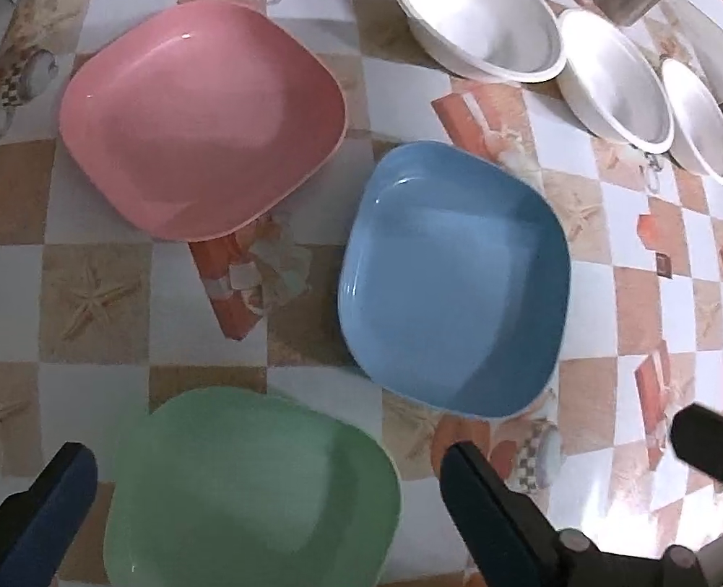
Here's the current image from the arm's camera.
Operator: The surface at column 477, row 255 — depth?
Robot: 269 mm
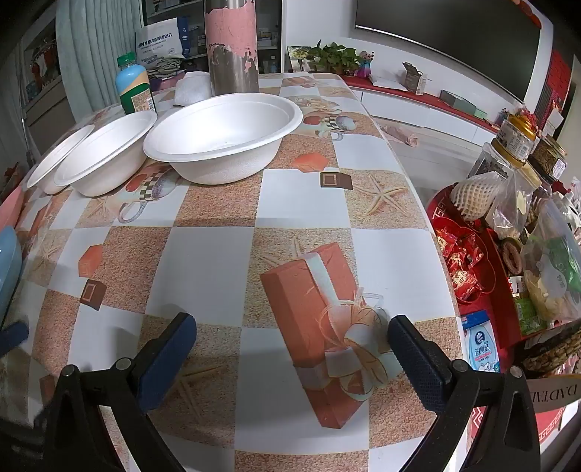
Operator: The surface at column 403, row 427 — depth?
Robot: 59 mm
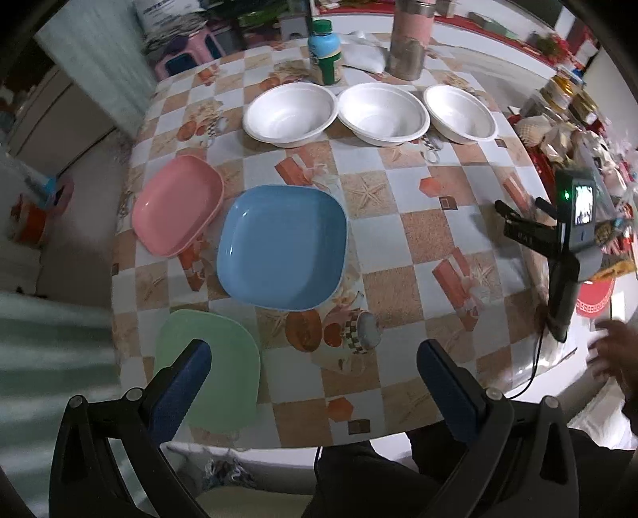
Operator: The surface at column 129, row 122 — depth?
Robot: 750 mm
